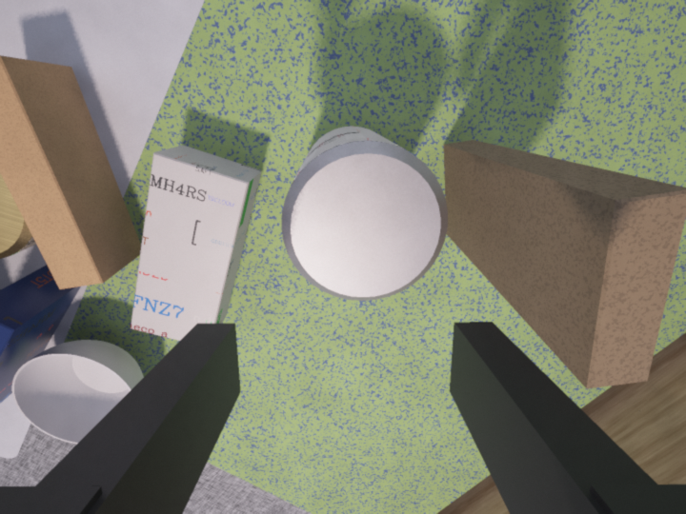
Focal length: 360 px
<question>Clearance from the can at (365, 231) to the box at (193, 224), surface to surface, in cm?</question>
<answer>3 cm</answer>
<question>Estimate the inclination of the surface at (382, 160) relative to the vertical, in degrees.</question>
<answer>88 deg</answer>
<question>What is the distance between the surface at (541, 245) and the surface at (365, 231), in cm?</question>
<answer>7 cm</answer>
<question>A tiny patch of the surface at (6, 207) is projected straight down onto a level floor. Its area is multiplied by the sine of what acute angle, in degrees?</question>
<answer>90 deg</answer>
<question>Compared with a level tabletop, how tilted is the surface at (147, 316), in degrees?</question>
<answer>0 deg</answer>
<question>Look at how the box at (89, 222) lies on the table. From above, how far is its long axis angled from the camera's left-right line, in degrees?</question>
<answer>82 deg</answer>
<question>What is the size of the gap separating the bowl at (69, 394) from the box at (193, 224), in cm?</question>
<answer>4 cm</answer>
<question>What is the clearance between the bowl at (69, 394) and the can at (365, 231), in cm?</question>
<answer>18 cm</answer>
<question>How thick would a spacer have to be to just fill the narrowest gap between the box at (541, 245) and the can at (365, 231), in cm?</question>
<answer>3 cm</answer>
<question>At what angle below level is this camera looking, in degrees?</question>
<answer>67 deg</answer>
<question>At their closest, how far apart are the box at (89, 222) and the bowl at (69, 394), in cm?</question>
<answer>6 cm</answer>
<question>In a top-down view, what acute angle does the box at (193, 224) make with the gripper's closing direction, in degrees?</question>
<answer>71 deg</answer>
